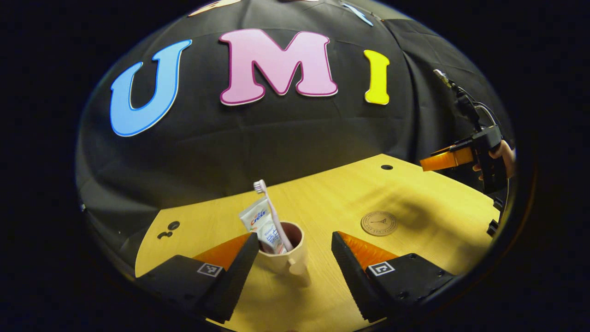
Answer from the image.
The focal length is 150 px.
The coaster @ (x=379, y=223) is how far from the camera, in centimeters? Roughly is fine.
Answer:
28
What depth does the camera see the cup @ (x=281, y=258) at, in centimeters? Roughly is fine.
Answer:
16
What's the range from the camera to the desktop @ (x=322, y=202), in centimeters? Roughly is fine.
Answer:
40
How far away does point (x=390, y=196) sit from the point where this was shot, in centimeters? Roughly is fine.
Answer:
38
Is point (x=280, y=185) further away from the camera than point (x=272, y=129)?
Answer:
Yes.
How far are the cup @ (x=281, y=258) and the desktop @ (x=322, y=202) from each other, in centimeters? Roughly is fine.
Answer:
26
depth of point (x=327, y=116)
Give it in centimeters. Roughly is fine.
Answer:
43
